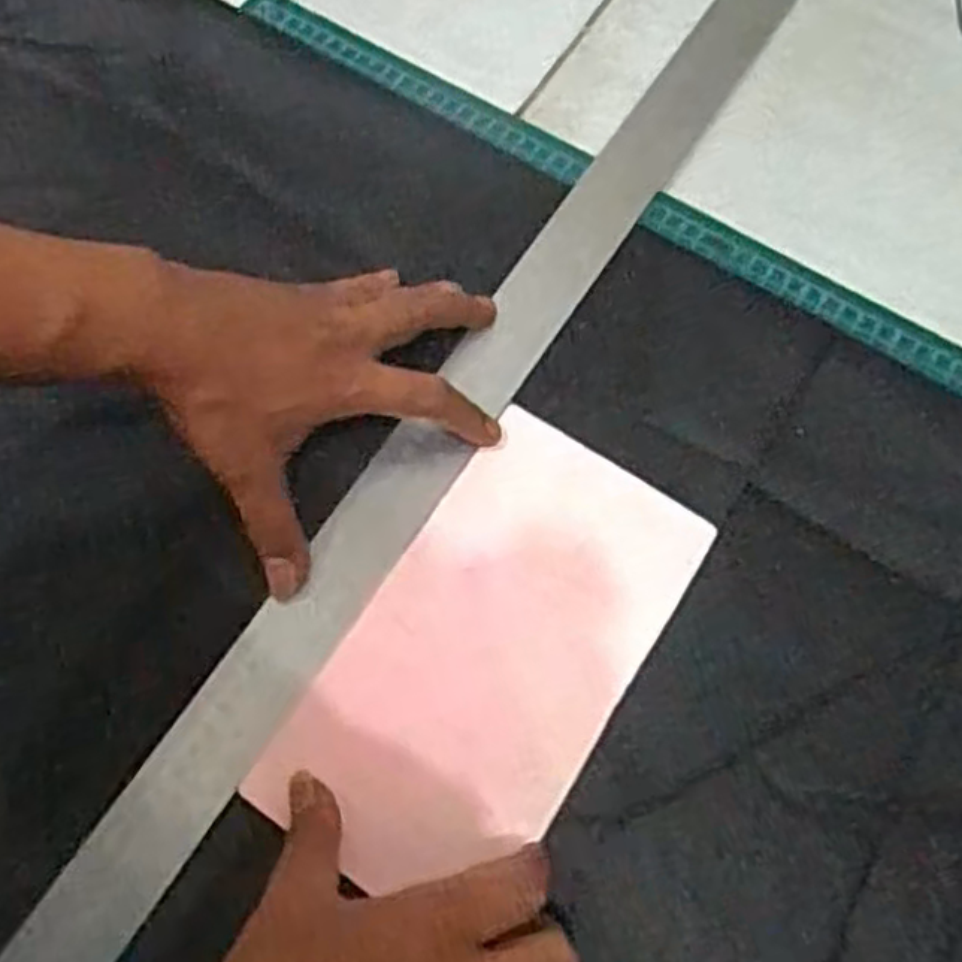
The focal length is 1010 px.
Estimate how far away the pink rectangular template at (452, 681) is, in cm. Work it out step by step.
Opposite edges: (627, 471), (346, 879)
Real size ≈ 21.5 cm
Size in pixels = √((627 - 346)² + (879 - 471)²) = 495 px
Distance = focal length × real size / size in pixels = 1010 × 21.5 / 495 = 43.9 cm
